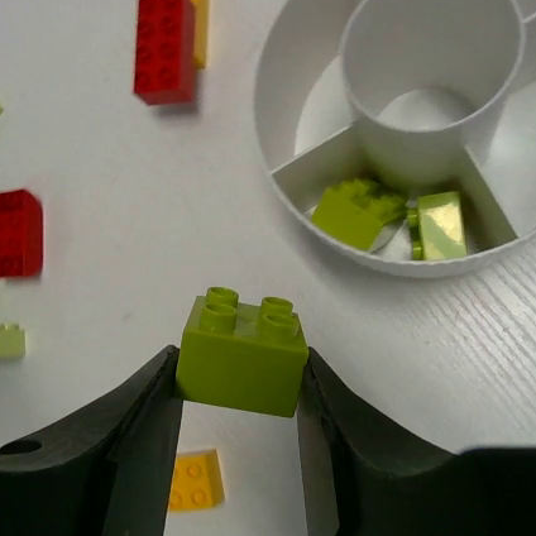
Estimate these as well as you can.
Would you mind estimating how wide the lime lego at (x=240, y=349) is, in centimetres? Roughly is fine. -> 3 cm, roughly.
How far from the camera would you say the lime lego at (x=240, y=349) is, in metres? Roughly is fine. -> The lime lego at (x=240, y=349) sits about 0.12 m away.
